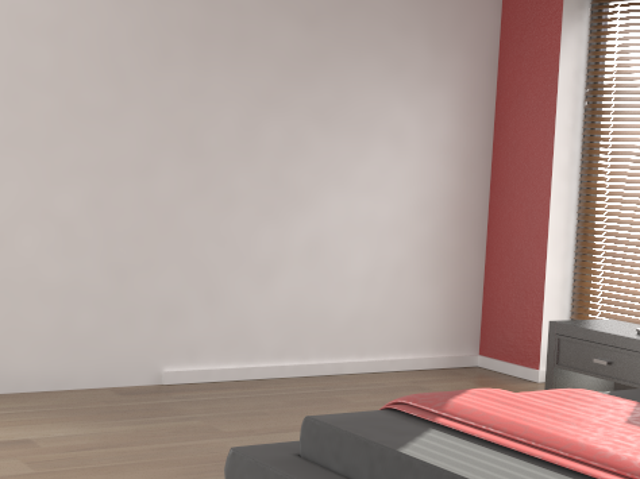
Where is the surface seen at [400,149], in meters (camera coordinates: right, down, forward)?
(0.42, -0.48, 6.30)

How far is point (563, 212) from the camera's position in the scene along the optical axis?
20.6ft

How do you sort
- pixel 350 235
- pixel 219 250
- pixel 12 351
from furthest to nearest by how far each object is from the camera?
pixel 350 235
pixel 219 250
pixel 12 351

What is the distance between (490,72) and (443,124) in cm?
44

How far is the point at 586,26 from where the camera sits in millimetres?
6259

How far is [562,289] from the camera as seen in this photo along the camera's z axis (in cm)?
632

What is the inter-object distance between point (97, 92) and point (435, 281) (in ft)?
7.03

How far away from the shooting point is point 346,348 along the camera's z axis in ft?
20.4

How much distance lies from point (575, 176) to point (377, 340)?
1369 mm

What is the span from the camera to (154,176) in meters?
5.58

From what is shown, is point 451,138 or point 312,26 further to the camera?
point 451,138

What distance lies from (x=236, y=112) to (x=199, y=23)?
1.51 ft

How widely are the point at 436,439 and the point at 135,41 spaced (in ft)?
9.03

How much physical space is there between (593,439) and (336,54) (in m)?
3.18

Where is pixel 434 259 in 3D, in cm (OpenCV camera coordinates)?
(62, 11, 648)

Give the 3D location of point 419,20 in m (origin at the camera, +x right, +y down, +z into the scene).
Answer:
(0.53, -1.16, 6.29)

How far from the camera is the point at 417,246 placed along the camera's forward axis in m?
6.41

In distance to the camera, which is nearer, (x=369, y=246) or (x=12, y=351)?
(x=12, y=351)

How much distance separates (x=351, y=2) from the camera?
605 centimetres

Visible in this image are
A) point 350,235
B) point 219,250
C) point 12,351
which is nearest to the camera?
point 12,351

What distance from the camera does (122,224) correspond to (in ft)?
18.1

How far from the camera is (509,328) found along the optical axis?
21.3 ft
